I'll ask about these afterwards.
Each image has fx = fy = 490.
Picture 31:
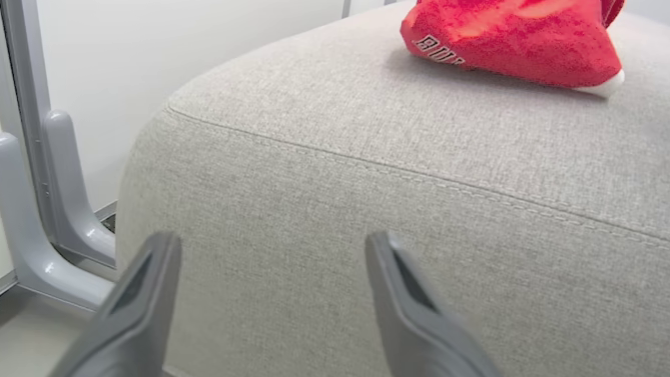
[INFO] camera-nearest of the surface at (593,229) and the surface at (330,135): the surface at (593,229)
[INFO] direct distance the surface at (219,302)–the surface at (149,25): 0.492 metres
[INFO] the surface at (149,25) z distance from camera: 0.675 metres
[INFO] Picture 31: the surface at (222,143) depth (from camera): 0.322 metres
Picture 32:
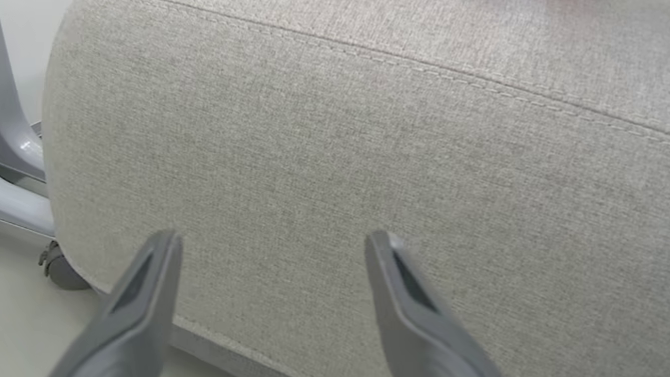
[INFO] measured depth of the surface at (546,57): 0.236 metres
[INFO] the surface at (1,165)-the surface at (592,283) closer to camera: the surface at (592,283)
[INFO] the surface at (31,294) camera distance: 0.477 metres
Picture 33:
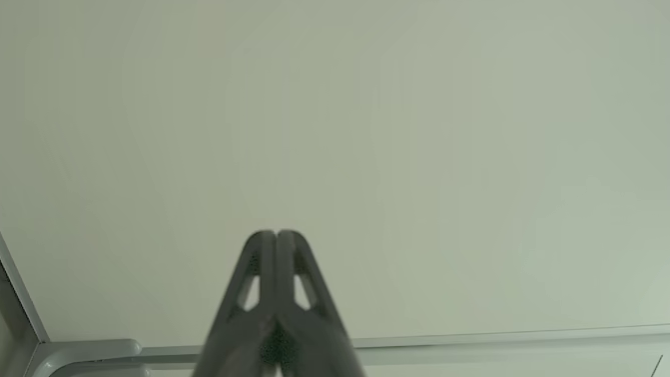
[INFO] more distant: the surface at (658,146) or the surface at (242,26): the surface at (658,146)
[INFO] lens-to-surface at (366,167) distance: 0.705 metres
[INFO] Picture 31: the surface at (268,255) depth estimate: 0.308 metres
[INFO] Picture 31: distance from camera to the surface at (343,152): 0.299 metres
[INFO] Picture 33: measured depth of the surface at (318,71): 0.626 metres
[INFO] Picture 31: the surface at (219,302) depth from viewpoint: 0.338 metres
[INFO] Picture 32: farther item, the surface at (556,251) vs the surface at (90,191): the surface at (90,191)
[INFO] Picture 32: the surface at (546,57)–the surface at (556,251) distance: 0.088 metres
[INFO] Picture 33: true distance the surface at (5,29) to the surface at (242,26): 0.286 metres
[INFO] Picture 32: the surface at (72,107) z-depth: 0.295 metres
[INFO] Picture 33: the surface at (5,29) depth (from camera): 0.555 metres
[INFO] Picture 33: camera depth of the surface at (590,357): 0.957 metres
